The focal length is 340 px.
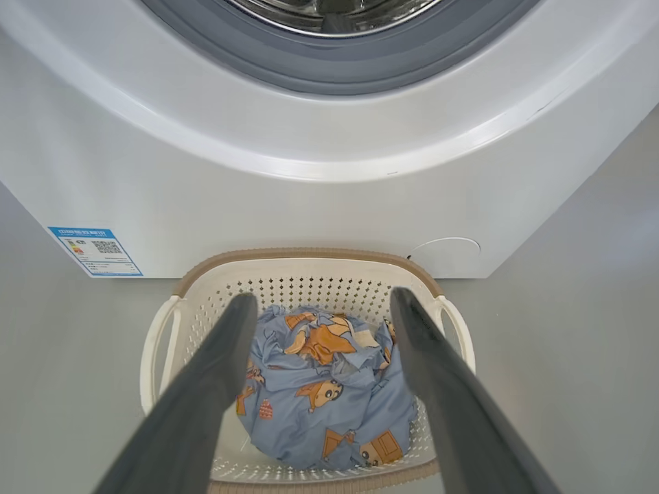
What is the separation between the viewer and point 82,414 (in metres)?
0.373

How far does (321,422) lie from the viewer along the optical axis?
0.335 m

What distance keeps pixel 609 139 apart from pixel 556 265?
1.120 feet

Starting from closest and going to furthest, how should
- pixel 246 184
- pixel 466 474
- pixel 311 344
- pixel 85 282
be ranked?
pixel 466 474
pixel 246 184
pixel 311 344
pixel 85 282

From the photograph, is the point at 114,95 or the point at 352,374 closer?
the point at 114,95

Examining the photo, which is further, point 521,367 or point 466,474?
point 521,367

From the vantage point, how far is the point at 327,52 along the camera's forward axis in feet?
0.833

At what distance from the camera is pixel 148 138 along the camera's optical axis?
259mm

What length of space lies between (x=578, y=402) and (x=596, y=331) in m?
0.127

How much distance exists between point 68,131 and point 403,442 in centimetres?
40.5

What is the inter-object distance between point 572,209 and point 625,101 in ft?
1.569

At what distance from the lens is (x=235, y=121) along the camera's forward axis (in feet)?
0.882

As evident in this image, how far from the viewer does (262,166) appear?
0.301 meters

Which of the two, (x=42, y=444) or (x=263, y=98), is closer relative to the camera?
(x=263, y=98)

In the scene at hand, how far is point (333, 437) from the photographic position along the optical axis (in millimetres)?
336

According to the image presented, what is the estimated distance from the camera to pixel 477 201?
0.355m

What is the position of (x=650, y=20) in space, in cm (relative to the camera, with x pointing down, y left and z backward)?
(-15.4, -21.7, -21.0)

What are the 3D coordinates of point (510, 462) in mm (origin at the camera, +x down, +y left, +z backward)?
(37, -31, -57)

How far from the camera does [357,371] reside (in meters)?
0.355

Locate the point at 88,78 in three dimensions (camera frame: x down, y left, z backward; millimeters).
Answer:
(-114, 163, -222)

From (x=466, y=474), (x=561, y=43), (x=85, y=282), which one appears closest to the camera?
(x=466, y=474)

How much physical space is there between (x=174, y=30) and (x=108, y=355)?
0.376m

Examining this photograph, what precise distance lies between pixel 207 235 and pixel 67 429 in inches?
10.24
